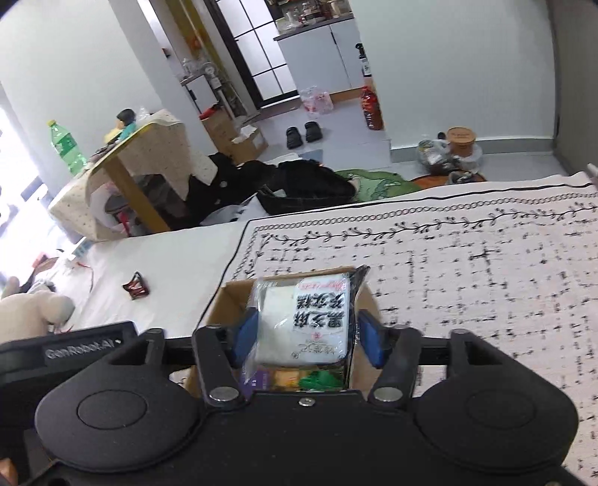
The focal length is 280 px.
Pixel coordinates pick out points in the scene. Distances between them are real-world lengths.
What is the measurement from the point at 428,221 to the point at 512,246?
0.12 m

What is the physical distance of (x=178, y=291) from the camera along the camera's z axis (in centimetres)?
46.0

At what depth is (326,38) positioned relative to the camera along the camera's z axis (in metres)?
1.76

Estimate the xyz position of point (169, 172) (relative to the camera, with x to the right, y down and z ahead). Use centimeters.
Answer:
(-60.9, -32.4, 110.0)

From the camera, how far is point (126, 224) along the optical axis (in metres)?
1.21

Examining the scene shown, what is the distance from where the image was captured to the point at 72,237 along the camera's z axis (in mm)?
1203

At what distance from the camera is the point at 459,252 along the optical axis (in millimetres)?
304

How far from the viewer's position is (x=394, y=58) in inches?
36.60

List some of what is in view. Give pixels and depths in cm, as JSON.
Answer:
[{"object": "black-and-white patterned cloth", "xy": [467, 284], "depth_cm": 27.3}, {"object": "box", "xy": [224, 303], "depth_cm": 28.1}, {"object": "draped table", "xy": [142, 157], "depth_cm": 101.7}, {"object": "white cake packet", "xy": [303, 322], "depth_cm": 12.5}]

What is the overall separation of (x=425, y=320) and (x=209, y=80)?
9.579 ft

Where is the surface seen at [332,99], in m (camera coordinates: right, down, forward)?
(0.211, -1.255, 2.148)

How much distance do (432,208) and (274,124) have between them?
2.24 metres

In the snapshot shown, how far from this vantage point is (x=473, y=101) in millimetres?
942

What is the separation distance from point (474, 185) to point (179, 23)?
10.614 feet

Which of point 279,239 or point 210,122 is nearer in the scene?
point 279,239

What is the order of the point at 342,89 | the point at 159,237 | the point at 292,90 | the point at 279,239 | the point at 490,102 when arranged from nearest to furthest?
the point at 279,239
the point at 159,237
the point at 490,102
the point at 342,89
the point at 292,90

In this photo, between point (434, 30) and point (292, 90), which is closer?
point (434, 30)

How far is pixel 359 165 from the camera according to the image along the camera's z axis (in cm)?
135.1
